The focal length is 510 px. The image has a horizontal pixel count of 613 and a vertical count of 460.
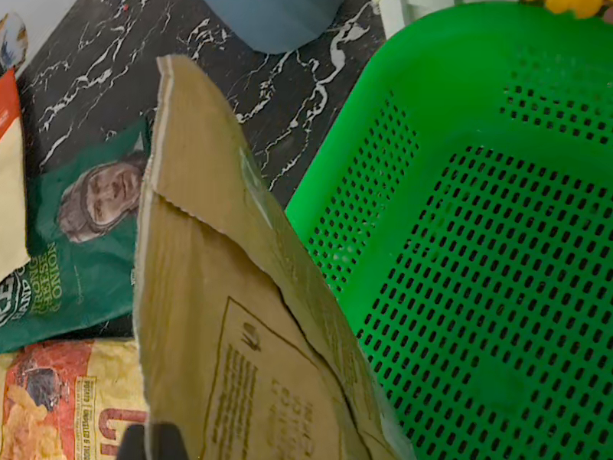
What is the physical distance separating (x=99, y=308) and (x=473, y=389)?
0.293 metres

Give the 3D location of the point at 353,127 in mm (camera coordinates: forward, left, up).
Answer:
(361, -28, 65)

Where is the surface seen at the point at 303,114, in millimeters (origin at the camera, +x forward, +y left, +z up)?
(487, 5, 100)

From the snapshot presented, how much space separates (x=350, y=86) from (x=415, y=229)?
0.136 metres

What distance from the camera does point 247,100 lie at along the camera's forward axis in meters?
0.509

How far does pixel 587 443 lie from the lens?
0.371 metres

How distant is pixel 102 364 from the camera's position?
43.4cm

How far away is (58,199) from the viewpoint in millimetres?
507

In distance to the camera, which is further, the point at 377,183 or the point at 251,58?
the point at 251,58

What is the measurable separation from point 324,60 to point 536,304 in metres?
0.249

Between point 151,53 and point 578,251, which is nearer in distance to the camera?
point 578,251

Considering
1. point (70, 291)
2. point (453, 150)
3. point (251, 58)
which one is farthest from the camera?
point (251, 58)

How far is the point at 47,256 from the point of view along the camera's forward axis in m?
0.495

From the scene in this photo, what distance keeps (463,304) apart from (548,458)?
0.088 meters

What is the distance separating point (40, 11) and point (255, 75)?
0.411 meters

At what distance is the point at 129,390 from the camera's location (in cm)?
42.4

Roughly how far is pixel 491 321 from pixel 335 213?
0.118 metres

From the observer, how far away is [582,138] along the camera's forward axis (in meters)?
0.402

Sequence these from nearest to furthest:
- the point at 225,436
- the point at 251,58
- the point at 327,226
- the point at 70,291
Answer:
the point at 225,436, the point at 327,226, the point at 70,291, the point at 251,58

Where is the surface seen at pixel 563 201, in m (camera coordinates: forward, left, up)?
(0.409, -0.162, 0.022)

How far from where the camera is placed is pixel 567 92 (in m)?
0.377

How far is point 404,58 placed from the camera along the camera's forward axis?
369 millimetres

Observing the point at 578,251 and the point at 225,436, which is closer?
the point at 225,436
